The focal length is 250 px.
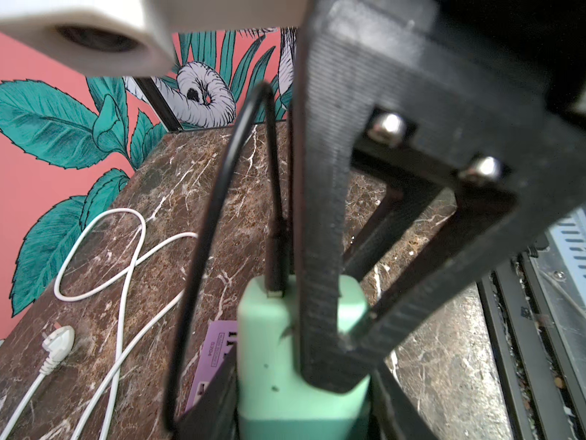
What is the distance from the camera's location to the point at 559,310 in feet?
0.829

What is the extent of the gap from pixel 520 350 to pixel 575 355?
0.144 feet

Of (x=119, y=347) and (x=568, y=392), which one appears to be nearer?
(x=568, y=392)

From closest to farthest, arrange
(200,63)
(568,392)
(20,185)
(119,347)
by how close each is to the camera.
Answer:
1. (568,392)
2. (119,347)
3. (20,185)
4. (200,63)

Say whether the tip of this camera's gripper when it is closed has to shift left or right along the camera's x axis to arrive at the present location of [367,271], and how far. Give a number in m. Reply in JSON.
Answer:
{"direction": "right", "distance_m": 0.024}

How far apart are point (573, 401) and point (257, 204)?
44.5cm

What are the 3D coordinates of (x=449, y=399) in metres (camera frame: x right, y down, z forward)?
(0.154, 0.164, 0.238)

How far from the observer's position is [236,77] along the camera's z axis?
642 mm

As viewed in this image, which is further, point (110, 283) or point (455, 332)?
point (110, 283)

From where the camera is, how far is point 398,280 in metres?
0.067

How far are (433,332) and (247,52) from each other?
2.109 ft

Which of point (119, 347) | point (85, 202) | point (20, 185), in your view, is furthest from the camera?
point (85, 202)

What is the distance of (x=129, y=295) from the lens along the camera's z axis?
1.372 ft

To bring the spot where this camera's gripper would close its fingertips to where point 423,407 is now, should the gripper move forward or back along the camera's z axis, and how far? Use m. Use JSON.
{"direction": "forward", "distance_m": 0.145}

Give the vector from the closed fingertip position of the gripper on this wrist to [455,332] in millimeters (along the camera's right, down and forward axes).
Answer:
(176, 68, 171)

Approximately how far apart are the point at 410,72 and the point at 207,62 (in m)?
0.721

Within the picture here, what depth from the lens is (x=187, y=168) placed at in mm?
598

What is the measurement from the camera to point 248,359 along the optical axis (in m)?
0.071

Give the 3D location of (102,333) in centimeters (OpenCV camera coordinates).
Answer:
(-28.6, 16.0, 39.0)

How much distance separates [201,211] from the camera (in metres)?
0.497

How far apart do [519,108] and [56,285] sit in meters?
0.648

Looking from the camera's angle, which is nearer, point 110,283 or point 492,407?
point 492,407

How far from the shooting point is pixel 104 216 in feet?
1.852

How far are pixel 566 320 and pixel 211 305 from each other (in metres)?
0.420

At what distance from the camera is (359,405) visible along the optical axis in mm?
73

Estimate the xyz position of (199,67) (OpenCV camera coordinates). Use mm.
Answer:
(-241, -372, 644)

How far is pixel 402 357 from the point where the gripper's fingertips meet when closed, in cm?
22.8
